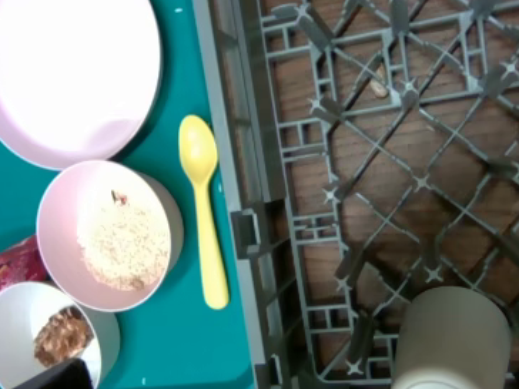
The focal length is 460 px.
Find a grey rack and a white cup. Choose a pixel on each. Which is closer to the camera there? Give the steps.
Grey rack: pixel (484, 153), depth ≈ 32.4 cm
White cup: pixel (455, 331), depth ≈ 27.5 cm
Comparison: 27.5 < 32.4
Closer to the camera: white cup
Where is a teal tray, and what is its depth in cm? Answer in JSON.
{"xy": [183, 366], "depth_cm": 41.3}
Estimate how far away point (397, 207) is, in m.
0.34
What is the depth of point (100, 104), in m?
0.39
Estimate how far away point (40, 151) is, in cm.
40.4
